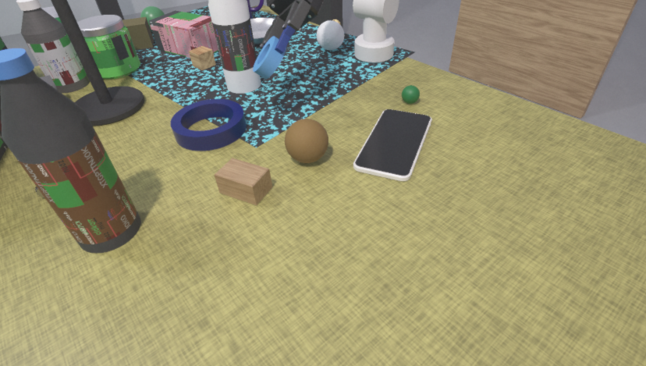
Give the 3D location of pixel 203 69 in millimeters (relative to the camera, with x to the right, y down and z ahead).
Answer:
(-232, -219, 734)

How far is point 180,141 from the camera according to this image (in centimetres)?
53.3

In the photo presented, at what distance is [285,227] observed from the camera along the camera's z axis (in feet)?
1.364

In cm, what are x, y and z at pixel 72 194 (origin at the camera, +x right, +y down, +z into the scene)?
(-23.0, 1.1, 34.8)

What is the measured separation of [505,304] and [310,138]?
0.271m

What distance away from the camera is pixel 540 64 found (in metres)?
1.697

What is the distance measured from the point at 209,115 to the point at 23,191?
10.22 inches

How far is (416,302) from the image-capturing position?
1.116 feet

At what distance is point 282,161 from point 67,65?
1.519 feet

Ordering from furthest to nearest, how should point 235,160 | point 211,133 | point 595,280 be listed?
point 211,133 → point 235,160 → point 595,280

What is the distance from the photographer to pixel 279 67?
729mm

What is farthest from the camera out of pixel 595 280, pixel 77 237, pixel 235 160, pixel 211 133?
pixel 211 133

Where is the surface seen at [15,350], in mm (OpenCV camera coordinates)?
(-262, 142, 324)

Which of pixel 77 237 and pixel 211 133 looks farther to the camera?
pixel 211 133

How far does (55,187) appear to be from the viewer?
34.0 cm

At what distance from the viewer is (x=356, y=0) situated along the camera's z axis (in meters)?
0.673

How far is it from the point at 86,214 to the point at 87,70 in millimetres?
328

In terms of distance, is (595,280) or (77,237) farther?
(77,237)

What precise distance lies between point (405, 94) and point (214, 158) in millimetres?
304

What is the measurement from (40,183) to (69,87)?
0.441 m

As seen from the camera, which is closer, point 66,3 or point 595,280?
point 595,280

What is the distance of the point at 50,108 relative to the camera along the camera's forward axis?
0.312 metres

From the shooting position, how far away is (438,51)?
229.9cm
